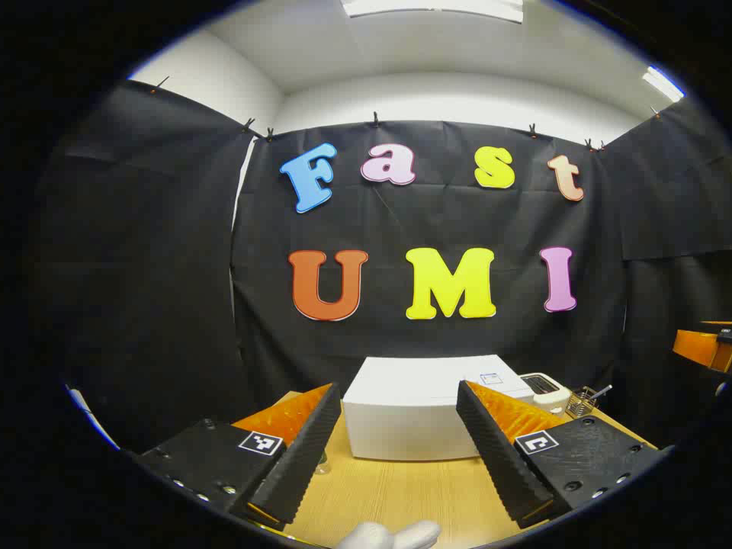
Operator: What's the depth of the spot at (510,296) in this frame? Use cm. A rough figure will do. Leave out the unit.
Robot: 82
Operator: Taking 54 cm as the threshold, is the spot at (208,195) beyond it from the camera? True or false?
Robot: True.
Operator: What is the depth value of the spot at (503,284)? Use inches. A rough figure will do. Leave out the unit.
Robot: 33
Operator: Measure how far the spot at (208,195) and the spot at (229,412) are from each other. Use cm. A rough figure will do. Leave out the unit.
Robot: 97
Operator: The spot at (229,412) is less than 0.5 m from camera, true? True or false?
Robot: False.
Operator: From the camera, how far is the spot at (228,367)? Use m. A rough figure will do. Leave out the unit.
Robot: 0.80
